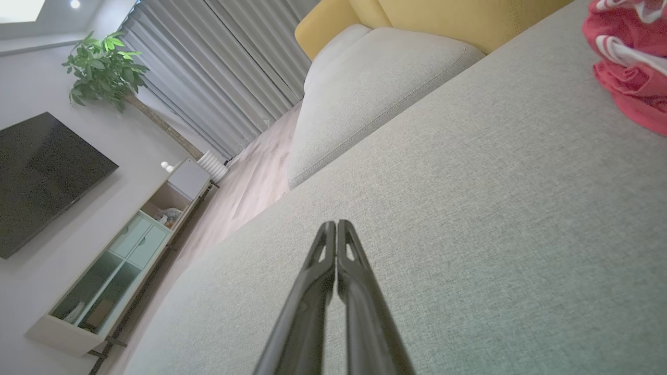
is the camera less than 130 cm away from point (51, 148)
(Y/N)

N

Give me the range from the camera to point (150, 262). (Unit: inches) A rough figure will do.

80 in

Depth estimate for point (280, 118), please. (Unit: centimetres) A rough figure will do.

368 cm

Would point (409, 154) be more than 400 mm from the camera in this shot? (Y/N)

N

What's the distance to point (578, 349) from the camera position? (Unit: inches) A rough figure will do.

5 in

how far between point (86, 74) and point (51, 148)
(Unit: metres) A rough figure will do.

0.97 m

